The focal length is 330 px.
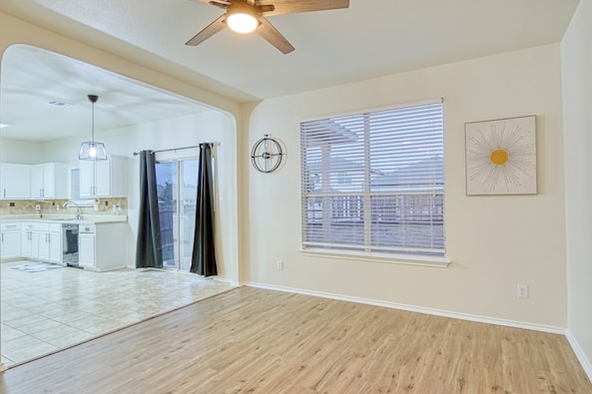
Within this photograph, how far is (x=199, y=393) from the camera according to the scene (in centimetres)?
222

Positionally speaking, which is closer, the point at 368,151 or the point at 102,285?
the point at 368,151

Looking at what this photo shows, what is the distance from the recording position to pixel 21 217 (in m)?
7.67

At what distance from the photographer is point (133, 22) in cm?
258

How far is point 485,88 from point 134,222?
602 cm

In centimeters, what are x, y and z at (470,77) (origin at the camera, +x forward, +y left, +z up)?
(341, -179, 123)

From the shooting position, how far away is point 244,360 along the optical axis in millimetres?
2659

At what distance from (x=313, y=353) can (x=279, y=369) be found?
367 mm

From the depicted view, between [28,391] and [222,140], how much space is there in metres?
3.76

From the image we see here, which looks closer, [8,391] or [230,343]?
[8,391]

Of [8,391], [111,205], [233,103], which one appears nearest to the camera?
[8,391]

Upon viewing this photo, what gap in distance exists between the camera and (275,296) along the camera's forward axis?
14.2 ft

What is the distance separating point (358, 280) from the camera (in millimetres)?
4063

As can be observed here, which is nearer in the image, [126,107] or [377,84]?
[377,84]

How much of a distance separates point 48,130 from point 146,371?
612cm

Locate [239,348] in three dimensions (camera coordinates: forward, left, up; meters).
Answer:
(2.87, 0.49, -1.30)

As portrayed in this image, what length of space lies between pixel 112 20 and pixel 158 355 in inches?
106

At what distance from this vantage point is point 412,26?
2720 mm

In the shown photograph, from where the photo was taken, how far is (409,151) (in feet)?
12.3

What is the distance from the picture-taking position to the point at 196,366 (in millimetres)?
2571

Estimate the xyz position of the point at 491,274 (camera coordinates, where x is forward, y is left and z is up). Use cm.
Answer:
(333, -194, -77)

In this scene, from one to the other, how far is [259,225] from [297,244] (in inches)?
27.0

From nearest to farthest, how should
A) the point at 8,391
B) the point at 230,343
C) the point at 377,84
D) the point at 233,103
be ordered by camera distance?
1. the point at 8,391
2. the point at 230,343
3. the point at 377,84
4. the point at 233,103
